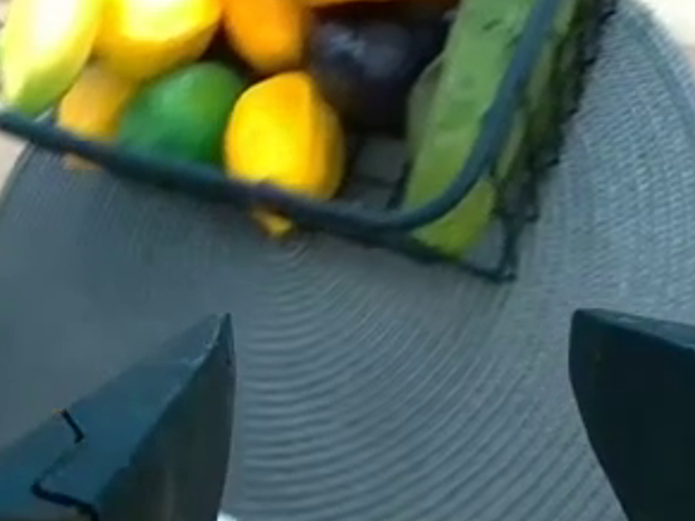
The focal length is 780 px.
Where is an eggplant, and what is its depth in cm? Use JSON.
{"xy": [376, 39], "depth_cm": 30.9}
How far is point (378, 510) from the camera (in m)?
0.284
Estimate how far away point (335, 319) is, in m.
0.325
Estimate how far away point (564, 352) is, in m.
0.284
